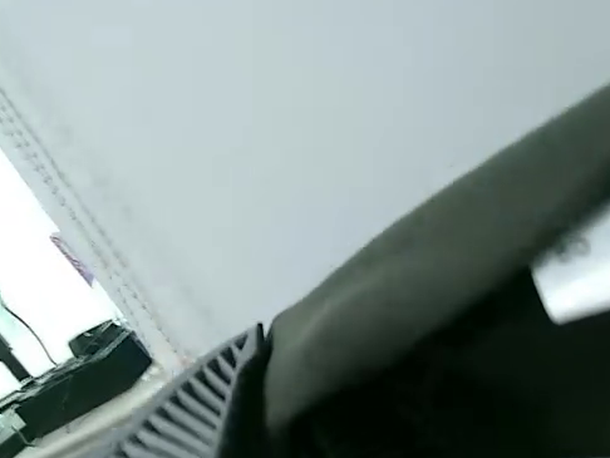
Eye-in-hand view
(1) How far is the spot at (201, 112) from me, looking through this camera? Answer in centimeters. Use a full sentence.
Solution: Seen from the camera, the spot at (201, 112) lies at a depth of 57.1 cm.
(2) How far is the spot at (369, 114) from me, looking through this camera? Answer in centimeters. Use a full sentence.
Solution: Seen from the camera, the spot at (369, 114) lies at a depth of 51.7 cm.
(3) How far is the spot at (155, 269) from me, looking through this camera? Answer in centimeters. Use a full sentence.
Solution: Seen from the camera, the spot at (155, 269) lies at a depth of 64.2 cm.
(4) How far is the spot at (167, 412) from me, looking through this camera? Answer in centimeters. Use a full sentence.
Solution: Seen from the camera, the spot at (167, 412) lies at a depth of 9.9 cm.
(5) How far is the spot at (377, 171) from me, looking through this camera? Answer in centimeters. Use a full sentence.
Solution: Seen from the camera, the spot at (377, 171) lies at a depth of 52.7 cm.
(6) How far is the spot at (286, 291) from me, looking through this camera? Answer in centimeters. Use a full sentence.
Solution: Seen from the camera, the spot at (286, 291) lies at a depth of 60.3 cm.
